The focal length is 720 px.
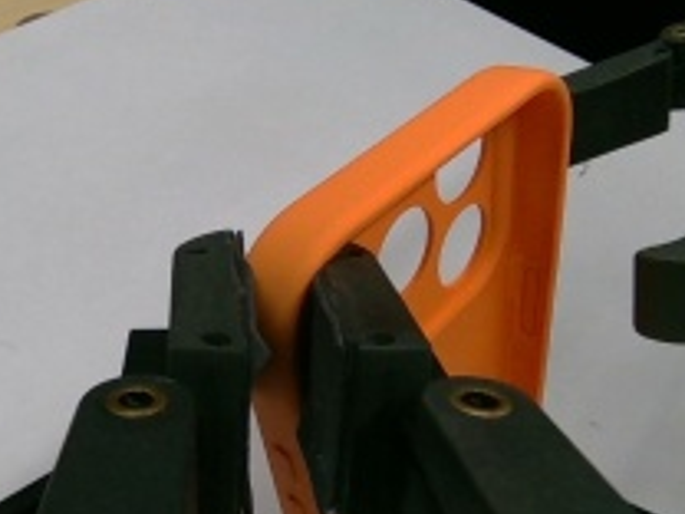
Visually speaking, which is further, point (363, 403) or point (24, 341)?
point (24, 341)

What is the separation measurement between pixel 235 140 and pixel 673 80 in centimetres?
23.8

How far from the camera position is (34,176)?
1.093 ft

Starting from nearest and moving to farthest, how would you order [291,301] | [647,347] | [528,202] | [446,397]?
[446,397], [291,301], [528,202], [647,347]

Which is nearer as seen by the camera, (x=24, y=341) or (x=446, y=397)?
(x=446, y=397)

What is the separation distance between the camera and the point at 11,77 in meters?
0.378

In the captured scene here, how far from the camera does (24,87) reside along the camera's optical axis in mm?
375

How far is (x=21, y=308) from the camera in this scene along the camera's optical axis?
28.0cm

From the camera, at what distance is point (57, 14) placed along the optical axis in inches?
16.81

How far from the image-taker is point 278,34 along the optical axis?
0.469 metres

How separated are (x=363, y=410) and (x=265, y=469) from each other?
19.9 cm

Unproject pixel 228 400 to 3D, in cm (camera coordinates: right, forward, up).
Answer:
(-1.2, 7.6, -1.5)

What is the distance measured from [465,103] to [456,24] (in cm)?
44.3

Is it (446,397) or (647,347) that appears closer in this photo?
(446,397)

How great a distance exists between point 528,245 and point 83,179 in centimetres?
25.6

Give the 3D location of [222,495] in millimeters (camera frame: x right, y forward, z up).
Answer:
(-13, 77, -26)

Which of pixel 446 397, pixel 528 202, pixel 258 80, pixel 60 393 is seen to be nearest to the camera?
pixel 446 397

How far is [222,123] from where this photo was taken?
393 mm

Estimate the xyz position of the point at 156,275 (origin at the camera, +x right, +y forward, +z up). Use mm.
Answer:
(-83, 311, -8)

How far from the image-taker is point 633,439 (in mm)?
316

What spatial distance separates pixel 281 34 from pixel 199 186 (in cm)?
16.0

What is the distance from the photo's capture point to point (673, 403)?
13.18 inches

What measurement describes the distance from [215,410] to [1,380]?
0.217m
